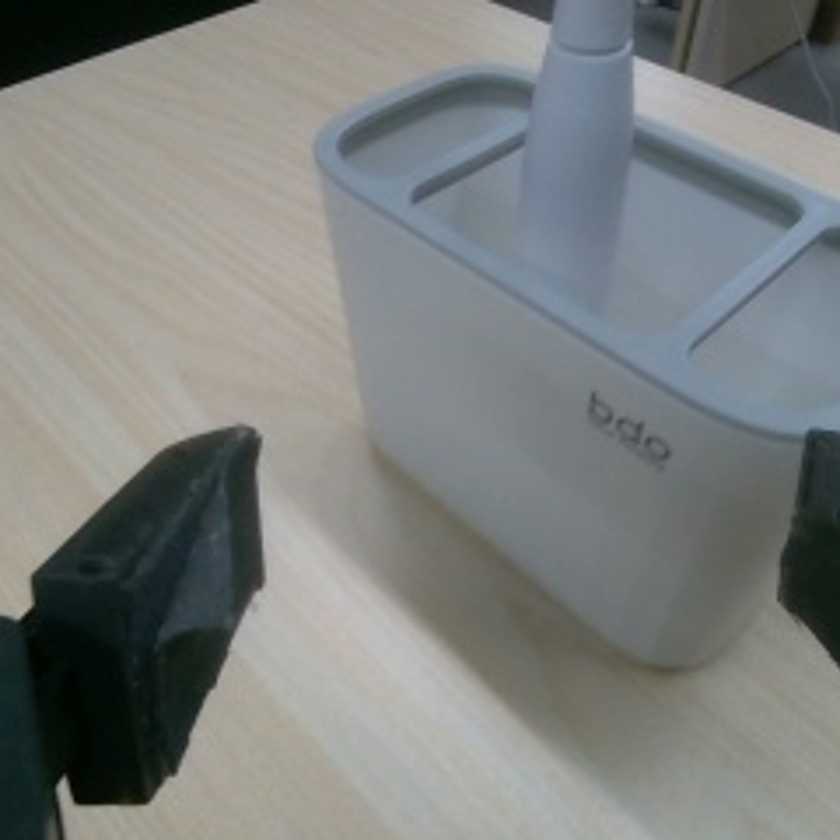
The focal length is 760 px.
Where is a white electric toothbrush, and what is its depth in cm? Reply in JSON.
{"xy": [575, 155], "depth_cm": 15.6}
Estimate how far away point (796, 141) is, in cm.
41.7
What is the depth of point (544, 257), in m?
0.176
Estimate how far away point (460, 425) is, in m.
0.210
